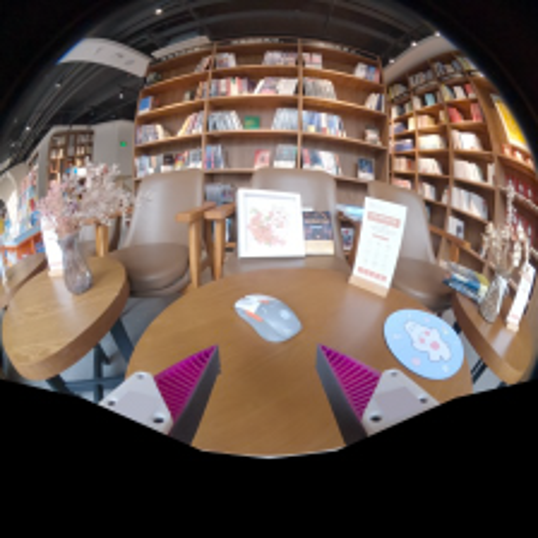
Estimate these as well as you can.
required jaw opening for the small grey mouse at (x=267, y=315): 5.9cm
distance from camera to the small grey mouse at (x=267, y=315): 32.6cm
